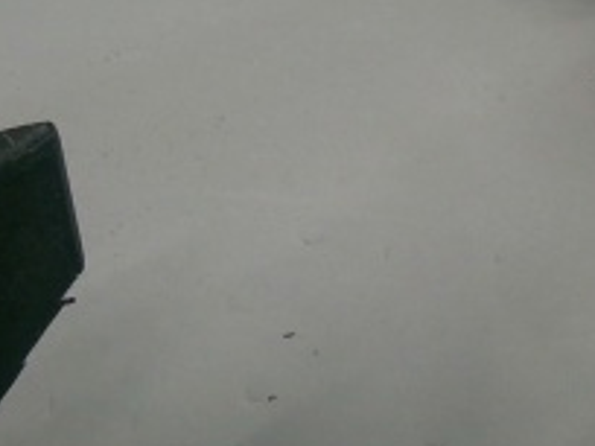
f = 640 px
<question>Which sits in front relative to the camera, pixel (412, 170) or pixel (526, 339)?</question>
<answer>pixel (526, 339)</answer>
<question>What depth does the camera see pixel (196, 173) at in centimeters?</question>
<answer>17.0 centimetres</answer>
<question>does pixel (526, 51) sit further than 30 centimetres away from the lens</question>
<answer>nope</answer>
<question>I need to know if pixel (121, 24) is closer than 47 centimetres to the camera.</question>
<answer>yep</answer>
<question>How far away does pixel (374, 240) sit from the point where this was shot in centimeters?</question>
<answer>15.4 centimetres</answer>
<question>What is the depth value of pixel (473, 45) in centimeters?</question>
<answer>20.4 centimetres</answer>
<question>Distance between pixel (526, 339) and pixel (473, 45) please
Report lengths in centimeters.</question>
<answer>11.0 centimetres</answer>
<question>Now find how far pixel (196, 173) is from pixel (374, 240). Report lengths in centimeters.</question>
<answer>5.1 centimetres</answer>
